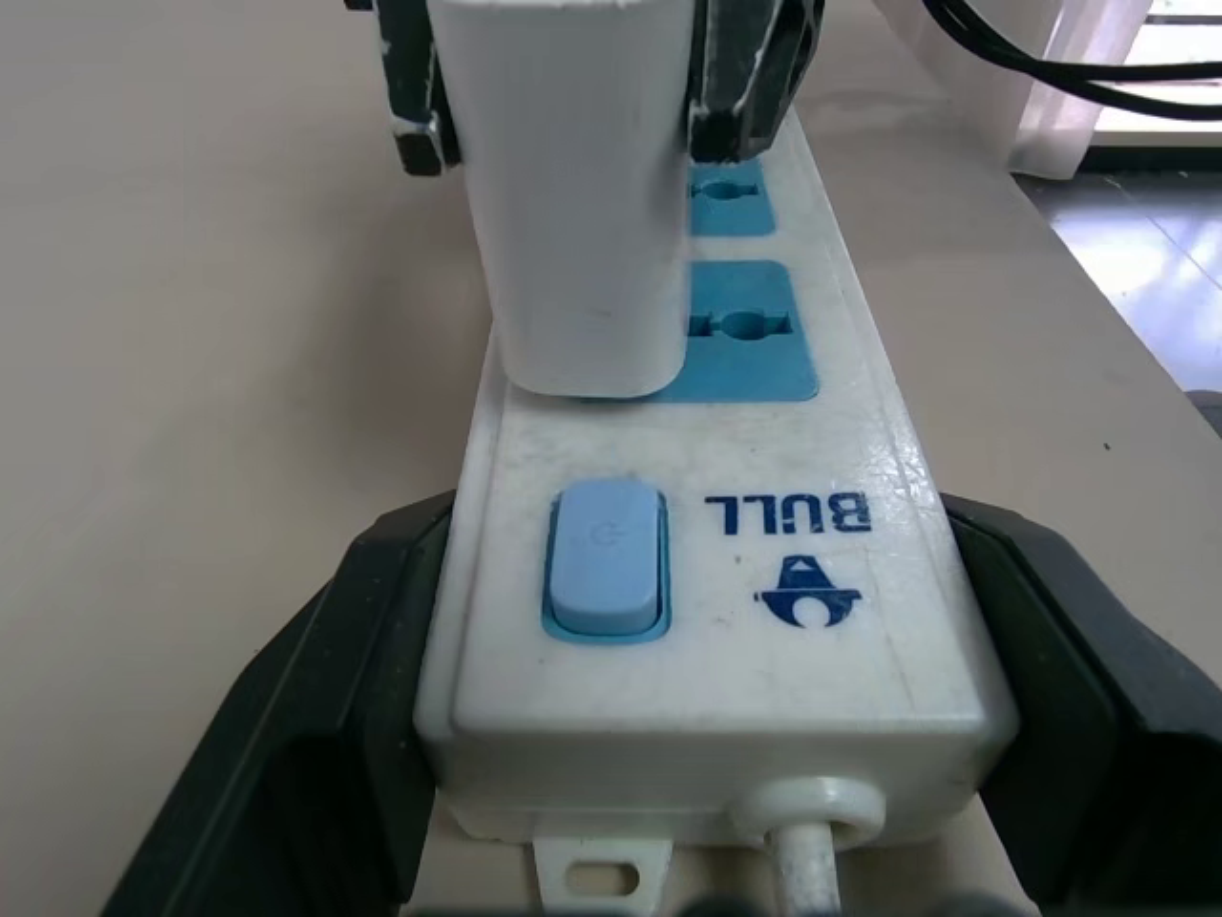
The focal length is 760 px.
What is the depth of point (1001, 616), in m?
0.076
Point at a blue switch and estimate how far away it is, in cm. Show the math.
Location: (604, 593)
Edges: (548, 559), (663, 559)
Span in pixels = 663 - 548 = 115 px
Actual span ~ 1.2 cm
Depth = focal length * actual span / span in pixels = 760 * 1.2 / 115 = 7.9 cm
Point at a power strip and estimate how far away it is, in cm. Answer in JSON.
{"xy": [816, 686], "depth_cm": 7.2}
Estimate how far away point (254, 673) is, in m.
0.067
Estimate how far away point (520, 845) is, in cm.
9.2
